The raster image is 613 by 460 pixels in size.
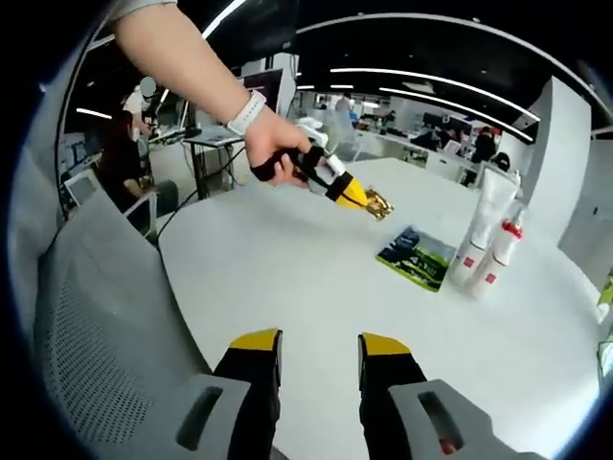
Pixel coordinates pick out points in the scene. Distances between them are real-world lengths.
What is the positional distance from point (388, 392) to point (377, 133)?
2.838 m

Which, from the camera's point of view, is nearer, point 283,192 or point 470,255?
point 470,255

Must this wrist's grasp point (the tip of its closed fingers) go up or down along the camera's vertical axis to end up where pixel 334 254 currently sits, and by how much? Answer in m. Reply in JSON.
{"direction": "up", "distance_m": 0.033}

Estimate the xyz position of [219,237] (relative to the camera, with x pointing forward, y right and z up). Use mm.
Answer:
(323, -172, 4)

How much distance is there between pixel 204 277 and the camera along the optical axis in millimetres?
247

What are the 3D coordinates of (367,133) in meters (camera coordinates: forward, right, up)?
(2.309, 0.627, 1.371)

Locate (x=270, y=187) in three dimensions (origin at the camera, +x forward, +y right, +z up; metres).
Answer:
(0.511, -0.127, 0.138)

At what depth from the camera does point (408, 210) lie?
0.471m

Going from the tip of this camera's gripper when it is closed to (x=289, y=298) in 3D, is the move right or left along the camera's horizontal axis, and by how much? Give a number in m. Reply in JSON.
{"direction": "left", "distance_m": 0.046}

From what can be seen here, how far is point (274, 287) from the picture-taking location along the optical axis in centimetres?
25.0

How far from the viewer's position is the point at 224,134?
22.70 inches

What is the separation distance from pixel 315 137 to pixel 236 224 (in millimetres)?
212

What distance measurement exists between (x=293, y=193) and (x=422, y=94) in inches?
217.11

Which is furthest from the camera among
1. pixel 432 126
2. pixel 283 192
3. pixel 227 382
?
pixel 432 126

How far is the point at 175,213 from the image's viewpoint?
380mm

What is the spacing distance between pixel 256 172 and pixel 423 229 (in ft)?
1.164

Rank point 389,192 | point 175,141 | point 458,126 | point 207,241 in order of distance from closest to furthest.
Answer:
point 207,241, point 389,192, point 175,141, point 458,126

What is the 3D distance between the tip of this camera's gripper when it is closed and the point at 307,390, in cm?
8.8

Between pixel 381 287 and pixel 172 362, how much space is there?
0.276 meters

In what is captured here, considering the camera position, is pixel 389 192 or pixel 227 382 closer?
pixel 227 382

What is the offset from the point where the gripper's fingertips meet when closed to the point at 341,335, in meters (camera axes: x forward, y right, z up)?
(0.073, 0.013, -0.048)

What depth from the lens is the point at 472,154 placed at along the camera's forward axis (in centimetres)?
302.5

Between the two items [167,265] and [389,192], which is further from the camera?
[389,192]

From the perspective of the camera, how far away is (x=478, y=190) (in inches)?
56.15

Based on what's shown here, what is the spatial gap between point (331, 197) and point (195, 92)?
0.258m

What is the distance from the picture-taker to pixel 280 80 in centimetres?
52.1

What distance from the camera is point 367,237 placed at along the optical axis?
1.177ft
